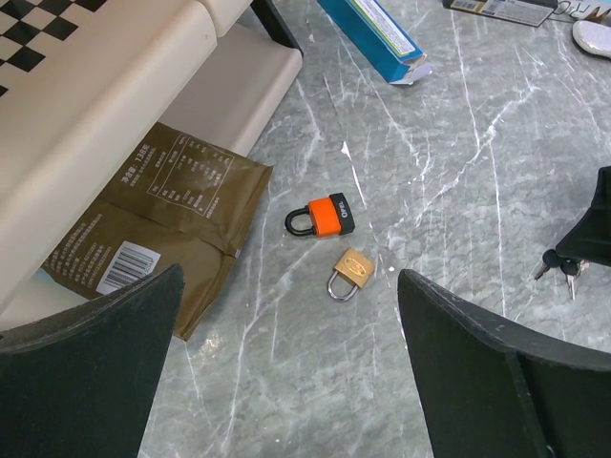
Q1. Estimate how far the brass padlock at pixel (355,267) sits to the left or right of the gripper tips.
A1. right: 5.9 centimeters

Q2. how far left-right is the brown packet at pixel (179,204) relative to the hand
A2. left: 11.5 centimeters

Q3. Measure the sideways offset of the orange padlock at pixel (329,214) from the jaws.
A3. right: 3.1 centimeters

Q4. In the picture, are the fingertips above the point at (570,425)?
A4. yes

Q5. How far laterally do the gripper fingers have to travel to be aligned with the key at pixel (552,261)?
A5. right: 31.5 centimeters

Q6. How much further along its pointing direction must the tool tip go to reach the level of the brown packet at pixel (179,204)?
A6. 16.2 centimeters

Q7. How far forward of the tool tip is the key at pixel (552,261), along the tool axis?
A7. 18.9 centimeters

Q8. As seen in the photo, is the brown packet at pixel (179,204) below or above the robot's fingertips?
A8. above

